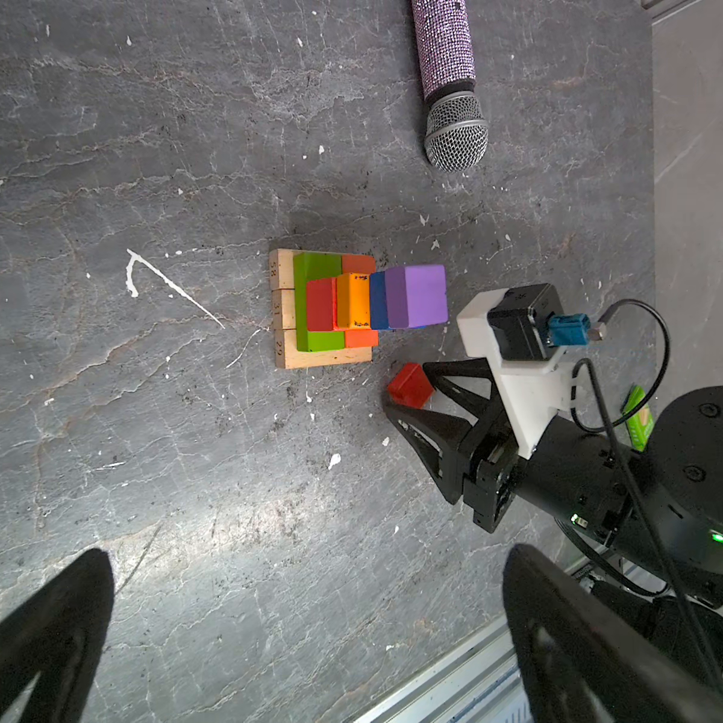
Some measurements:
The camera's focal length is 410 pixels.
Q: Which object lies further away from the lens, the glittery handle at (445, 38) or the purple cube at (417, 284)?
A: The glittery handle
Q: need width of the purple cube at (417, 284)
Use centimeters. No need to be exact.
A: Roughly 3 cm
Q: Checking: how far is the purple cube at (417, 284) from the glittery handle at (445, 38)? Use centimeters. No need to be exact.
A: Roughly 23 cm
